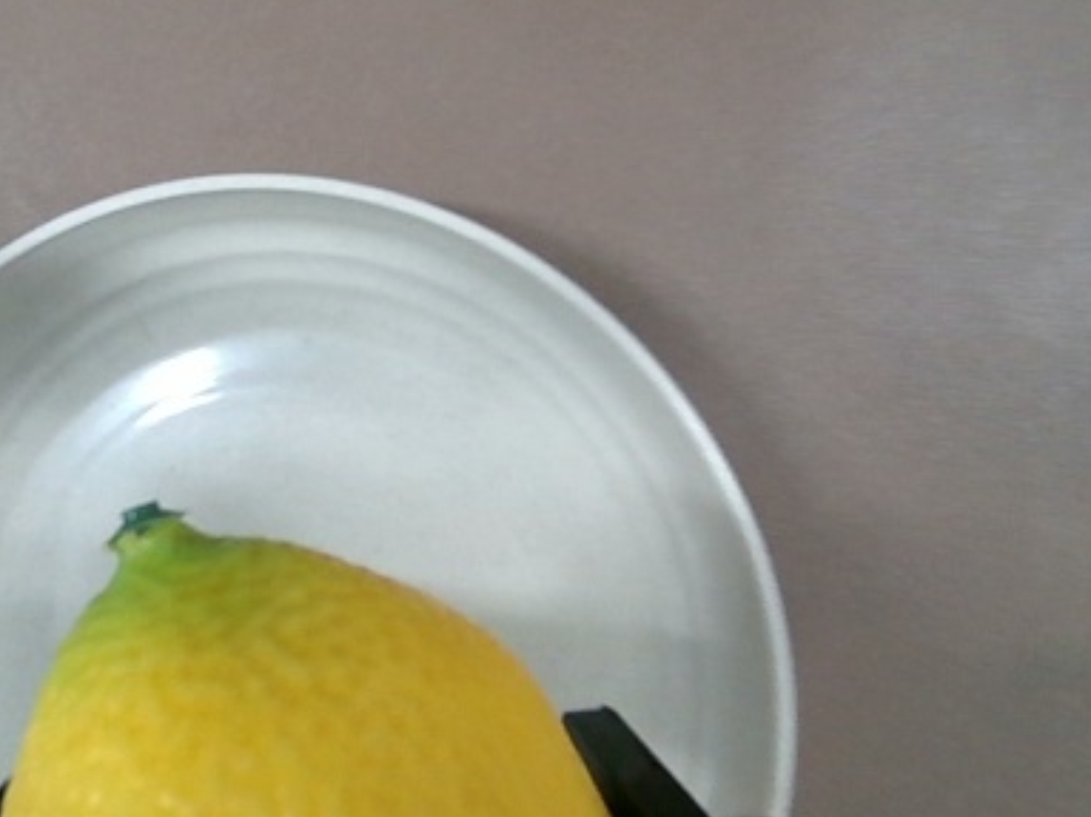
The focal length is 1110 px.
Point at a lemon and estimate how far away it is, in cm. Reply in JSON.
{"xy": [297, 787], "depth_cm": 10.4}
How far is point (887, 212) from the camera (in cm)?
21.5
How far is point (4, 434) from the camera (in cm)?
22.6
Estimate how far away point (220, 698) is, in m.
0.111
